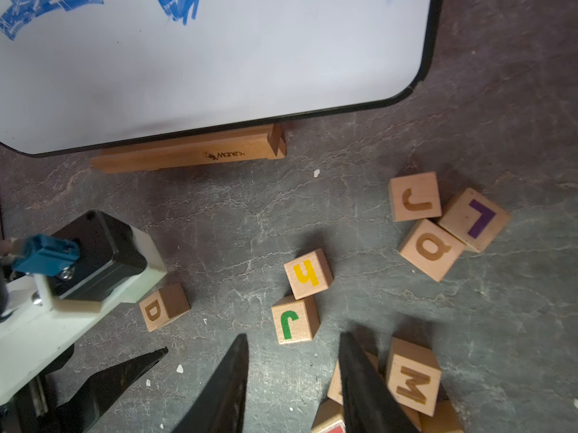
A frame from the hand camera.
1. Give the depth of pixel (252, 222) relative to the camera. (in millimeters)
about 244 millimeters
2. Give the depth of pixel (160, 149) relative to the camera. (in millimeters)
about 210 millimeters
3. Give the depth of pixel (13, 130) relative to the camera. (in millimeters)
about 243 millimeters
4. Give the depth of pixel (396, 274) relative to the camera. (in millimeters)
about 198 millimeters
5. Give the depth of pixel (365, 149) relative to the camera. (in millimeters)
about 211 millimeters
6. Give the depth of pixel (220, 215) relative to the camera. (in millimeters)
about 257 millimeters
